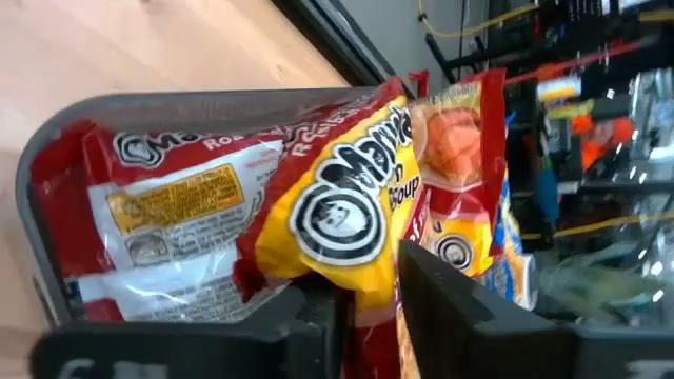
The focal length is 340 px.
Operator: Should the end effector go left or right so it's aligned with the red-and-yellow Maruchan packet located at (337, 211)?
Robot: That's left.
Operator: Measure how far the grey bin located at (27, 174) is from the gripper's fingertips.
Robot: It's 96 mm.
